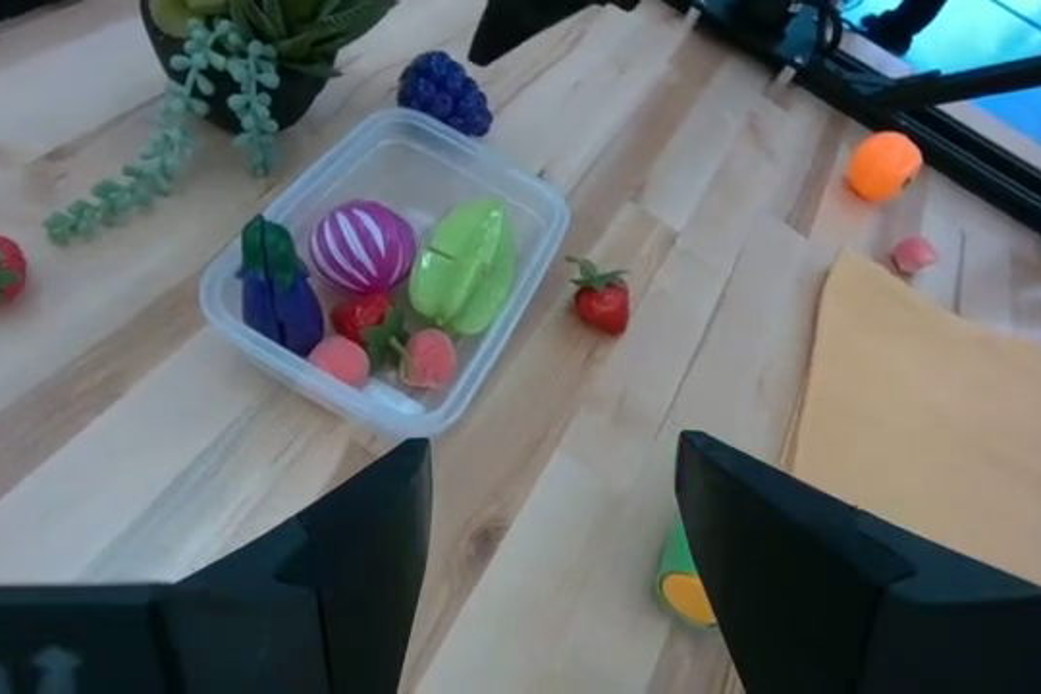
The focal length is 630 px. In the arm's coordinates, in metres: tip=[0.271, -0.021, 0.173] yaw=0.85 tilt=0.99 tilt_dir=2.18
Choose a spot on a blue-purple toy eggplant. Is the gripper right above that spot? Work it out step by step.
Blue-purple toy eggplant: pixel (284, 315)
Where the gripper would land: (370, 639)
Error right in the image ≈ -0.057 m
Error up in the image ≈ 0.115 m
Image right, in the arm's axes = (cos(yaw), sin(yaw)) = (cos(0.85), sin(0.85)) = (0.660, 0.751)
Image up, in the arm's axes = (-sin(yaw), cos(yaw)) = (-0.751, 0.660)
Move = error right × image right + error up × image up = -0.057 × (0.660, 0.751) + 0.115 × (-0.751, 0.660) = (-0.124, 0.033) m
Target = tip + move = (0.271, -0.021) + (-0.124, 0.033) = (0.147, 0.012) m
Distance to move = √((-0.124)² + 0.033²) = 0.128 m
Lined up (within 0.02 m)? 0.128 ≥ 0.02, so no
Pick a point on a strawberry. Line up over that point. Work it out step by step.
Strawberry: pixel (600, 299)
Where the gripper would land: (370, 639)
Error right in the image ≈ 0.105 m
Error up in the image ≈ 0.176 m
Image right, in the arm's axes = (cos(yaw), sin(yaw)) = (cos(0.85), sin(0.85)) = (0.660, 0.751)
Image up, in the arm's axes = (-sin(yaw), cos(yaw)) = (-0.751, 0.660)
Move = error right × image right + error up × image up = 0.105 × (0.660, 0.751) + 0.176 × (-0.751, 0.660) = (-0.063, 0.195) m
Target = tip + move = (0.271, -0.021) + (-0.063, 0.195) = (0.208, 0.174) m
Distance to move = √((-0.063)² + 0.195²) = 0.205 m
Lined up before moving (within 0.02 m)? 0.205 ≥ 0.02, so no
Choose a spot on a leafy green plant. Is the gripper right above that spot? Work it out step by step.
Leafy green plant: pixel (319, 35)
Where the gripper would land: (370, 639)
Error right in the image ≈ -0.070 m
Error up in the image ≈ 0.263 m
Image right, in the arm's axes = (cos(yaw), sin(yaw)) = (cos(0.85), sin(0.85)) = (0.660, 0.751)
Image up, in the arm's axes = (-sin(yaw), cos(yaw)) = (-0.751, 0.660)
Move = error right × image right + error up × image up = -0.070 × (0.660, 0.751) + 0.263 × (-0.751, 0.660) = (-0.244, 0.121) m
Target = tip + move = (0.271, -0.021) + (-0.244, 0.121) = (0.027, 0.100) m
Distance to move = √((-0.244)² + 0.121²) = 0.272 m
Lined up (within 0.02 m)? 0.272 ≥ 0.02, so no
